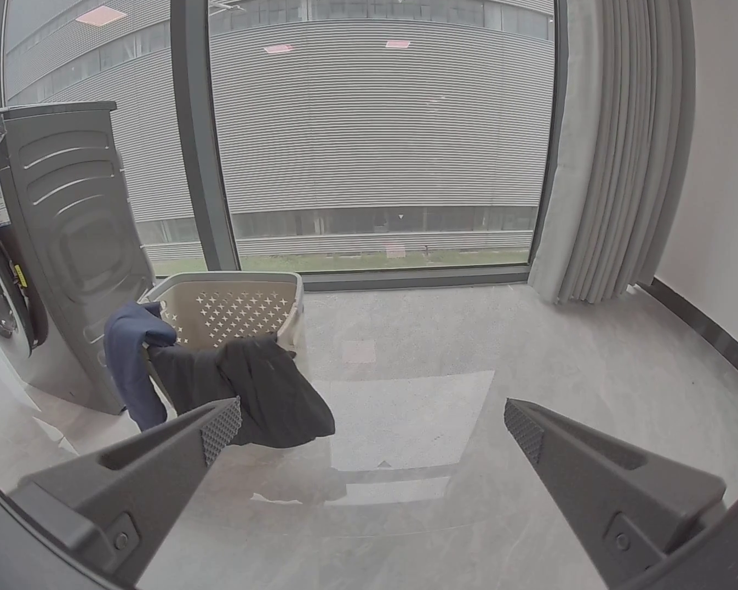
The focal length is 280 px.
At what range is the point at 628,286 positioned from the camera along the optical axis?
3.825 feet

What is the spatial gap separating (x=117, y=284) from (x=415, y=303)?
1.046 metres

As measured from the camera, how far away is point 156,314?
542mm

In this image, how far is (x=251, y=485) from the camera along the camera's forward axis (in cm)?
55.5

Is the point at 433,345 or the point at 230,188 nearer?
the point at 433,345

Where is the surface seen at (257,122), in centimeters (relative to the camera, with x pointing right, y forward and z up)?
(-43.5, 93.4, 65.6)

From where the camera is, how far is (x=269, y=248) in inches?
48.07

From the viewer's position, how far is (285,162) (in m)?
1.029

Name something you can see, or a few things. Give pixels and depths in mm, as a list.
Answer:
- basket [229, 310]: 712 mm

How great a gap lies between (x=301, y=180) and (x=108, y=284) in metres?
0.779

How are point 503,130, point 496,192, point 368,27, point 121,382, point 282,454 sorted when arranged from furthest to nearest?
point 496,192 > point 503,130 > point 368,27 > point 282,454 > point 121,382

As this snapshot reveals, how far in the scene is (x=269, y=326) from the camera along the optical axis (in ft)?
2.411

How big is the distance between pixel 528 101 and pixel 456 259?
0.783 metres

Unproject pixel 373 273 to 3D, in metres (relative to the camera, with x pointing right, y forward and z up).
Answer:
(0.022, 1.286, 0.096)

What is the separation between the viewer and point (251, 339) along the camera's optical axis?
1.462 ft

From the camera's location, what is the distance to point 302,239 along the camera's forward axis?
1207 mm

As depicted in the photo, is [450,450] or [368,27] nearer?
[450,450]

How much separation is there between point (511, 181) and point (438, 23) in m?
0.723
